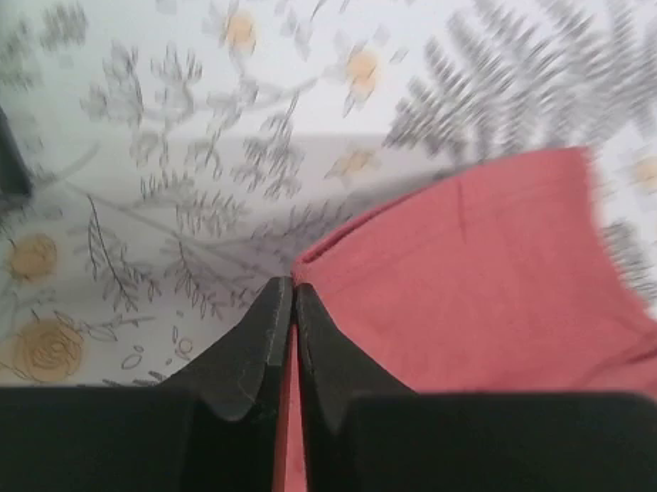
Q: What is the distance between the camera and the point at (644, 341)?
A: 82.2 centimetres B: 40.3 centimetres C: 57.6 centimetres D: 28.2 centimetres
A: D
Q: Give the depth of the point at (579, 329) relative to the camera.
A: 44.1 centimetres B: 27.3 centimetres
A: B
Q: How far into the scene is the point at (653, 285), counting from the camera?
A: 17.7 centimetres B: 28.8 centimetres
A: B
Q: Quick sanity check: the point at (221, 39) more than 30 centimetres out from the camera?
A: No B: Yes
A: A
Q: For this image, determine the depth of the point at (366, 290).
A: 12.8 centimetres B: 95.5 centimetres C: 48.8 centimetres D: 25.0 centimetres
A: D
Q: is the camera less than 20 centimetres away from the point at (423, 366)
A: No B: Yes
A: A
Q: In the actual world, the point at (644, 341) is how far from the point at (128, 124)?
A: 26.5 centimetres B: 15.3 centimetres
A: A
